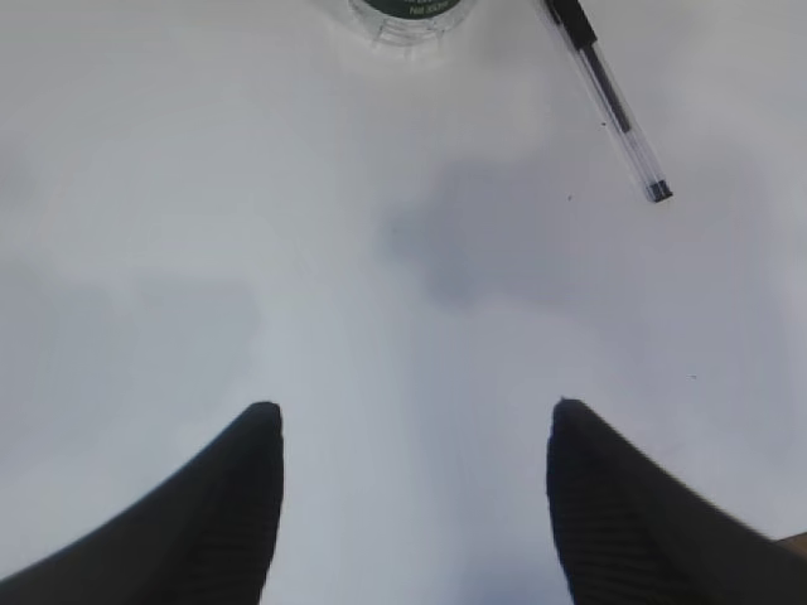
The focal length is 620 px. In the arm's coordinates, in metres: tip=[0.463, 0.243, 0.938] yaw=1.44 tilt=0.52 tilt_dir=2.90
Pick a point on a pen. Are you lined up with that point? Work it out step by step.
Pen: at (632, 131)
Going straight down, the gripper lands at: (387, 404)
Error right in the picture ≈ 0.115 m
Error up in the picture ≈ 0.129 m
Picture right, in the arm's axes = (cos(yaw), sin(yaw)) = (cos(1.44), sin(1.44)) = (0.130, 0.991)
Picture up, in the arm's axes = (-sin(yaw), cos(yaw)) = (-0.991, 0.130)
Move = error right × picture right + error up × picture up = 0.115 × (0.130, 0.991) + 0.129 × (-0.991, 0.130) = (-0.113, 0.131) m
New position = tip + move = (0.463, 0.243) + (-0.113, 0.131) = (0.350, 0.374) m
Distance to move = √((-0.113)² + 0.131²) = 0.173 m
Lined up (within 0.02 m)? 0.173 ≥ 0.02, so no
